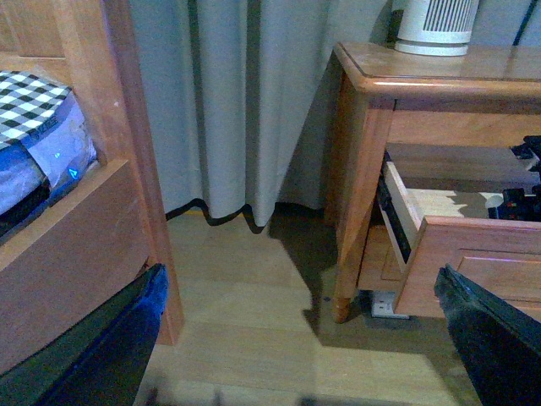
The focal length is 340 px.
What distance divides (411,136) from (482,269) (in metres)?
0.207

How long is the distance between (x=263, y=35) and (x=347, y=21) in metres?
0.186

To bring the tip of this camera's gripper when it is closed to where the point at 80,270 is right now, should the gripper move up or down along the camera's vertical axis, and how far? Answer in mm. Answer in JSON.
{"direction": "down", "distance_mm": 45}

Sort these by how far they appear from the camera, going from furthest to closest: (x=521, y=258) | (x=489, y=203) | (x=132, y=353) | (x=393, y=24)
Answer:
(x=393, y=24) → (x=489, y=203) → (x=521, y=258) → (x=132, y=353)

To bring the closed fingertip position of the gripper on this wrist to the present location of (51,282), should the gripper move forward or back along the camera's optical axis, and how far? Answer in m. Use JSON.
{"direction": "forward", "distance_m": 0.212}

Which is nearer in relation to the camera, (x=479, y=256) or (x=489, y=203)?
(x=479, y=256)

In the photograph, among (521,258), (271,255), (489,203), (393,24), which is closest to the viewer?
(521,258)

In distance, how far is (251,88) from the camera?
31.50 inches

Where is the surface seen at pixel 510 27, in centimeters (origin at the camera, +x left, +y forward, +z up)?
(-50.8, 70.7, 38.0)

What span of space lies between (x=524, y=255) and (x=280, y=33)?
0.601 meters

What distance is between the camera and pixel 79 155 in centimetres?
37.6

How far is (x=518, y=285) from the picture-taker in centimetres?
36.2

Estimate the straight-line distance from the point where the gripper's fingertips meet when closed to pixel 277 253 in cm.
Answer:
79.7

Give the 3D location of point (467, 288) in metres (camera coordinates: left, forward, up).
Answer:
(-0.051, 0.087, -0.021)

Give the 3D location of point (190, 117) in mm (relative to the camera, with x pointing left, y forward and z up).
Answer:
(204, 865, 230)

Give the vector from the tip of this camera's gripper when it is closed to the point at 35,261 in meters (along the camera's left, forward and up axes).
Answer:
(0.216, 0.193, -0.026)

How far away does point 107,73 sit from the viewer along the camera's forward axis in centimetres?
38.5

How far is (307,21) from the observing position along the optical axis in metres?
0.725

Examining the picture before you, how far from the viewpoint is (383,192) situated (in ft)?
1.622

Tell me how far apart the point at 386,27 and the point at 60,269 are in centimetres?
75.6

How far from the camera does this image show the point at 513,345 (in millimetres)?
73

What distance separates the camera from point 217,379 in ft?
1.999

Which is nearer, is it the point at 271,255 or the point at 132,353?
the point at 132,353

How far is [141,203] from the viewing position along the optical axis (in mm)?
482

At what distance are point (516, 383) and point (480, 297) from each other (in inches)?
0.75

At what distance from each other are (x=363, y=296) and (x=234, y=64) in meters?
0.595

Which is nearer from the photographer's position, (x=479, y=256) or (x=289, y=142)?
(x=479, y=256)
